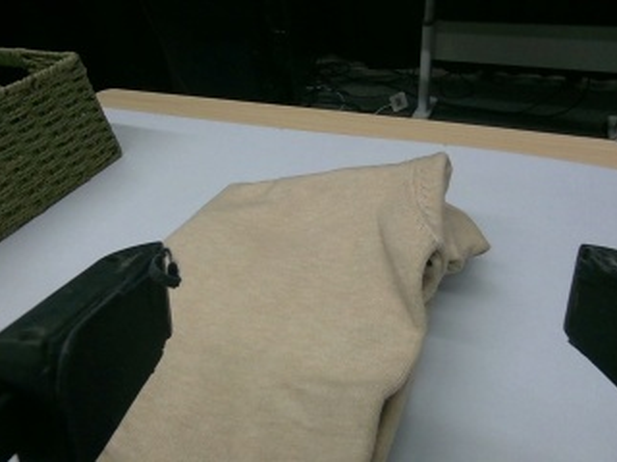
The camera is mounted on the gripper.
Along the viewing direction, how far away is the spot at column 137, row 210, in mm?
approximately 429 mm
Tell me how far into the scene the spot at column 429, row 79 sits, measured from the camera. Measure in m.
approximately 1.664 m
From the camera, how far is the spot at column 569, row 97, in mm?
approximately 1752 mm
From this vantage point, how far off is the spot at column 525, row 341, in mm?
approximately 268 mm
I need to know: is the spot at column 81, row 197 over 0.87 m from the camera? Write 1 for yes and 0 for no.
0
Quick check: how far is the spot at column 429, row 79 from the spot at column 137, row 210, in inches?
approximately 59.8 in
